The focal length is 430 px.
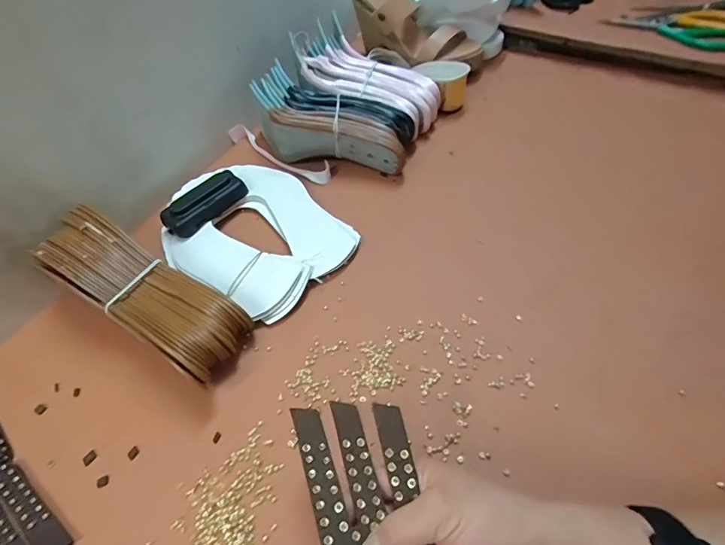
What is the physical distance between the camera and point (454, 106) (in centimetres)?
65.4

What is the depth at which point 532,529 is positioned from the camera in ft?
0.80

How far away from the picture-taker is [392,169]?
1.844 ft

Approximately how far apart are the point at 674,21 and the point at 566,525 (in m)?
0.75

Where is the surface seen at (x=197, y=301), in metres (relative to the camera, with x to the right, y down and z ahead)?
(-0.159, 0.028, 0.419)

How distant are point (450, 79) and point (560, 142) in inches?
14.08

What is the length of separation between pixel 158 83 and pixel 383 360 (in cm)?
43.9

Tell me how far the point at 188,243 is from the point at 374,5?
1.549 ft

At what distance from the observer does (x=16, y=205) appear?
45.1 centimetres

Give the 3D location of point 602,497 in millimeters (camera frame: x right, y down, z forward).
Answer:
(181, 170, 328)

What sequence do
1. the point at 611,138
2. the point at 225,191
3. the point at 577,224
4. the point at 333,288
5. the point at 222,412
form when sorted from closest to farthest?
the point at 222,412 < the point at 333,288 < the point at 225,191 < the point at 611,138 < the point at 577,224

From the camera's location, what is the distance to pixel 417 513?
0.25 metres

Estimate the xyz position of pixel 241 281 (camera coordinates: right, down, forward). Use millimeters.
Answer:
(-132, 9, 476)

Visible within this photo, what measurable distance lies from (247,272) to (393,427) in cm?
26.1

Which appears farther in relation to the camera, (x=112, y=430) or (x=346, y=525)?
(x=112, y=430)

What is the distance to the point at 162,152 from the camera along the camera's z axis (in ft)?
1.85

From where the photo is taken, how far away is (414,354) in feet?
1.38

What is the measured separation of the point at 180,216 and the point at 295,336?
212 mm

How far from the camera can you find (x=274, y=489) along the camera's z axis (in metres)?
0.36

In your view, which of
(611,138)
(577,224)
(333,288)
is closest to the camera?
(333,288)

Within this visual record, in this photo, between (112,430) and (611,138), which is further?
(611,138)

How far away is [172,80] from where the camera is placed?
55.8 centimetres

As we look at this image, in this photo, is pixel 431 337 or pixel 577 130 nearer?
pixel 431 337
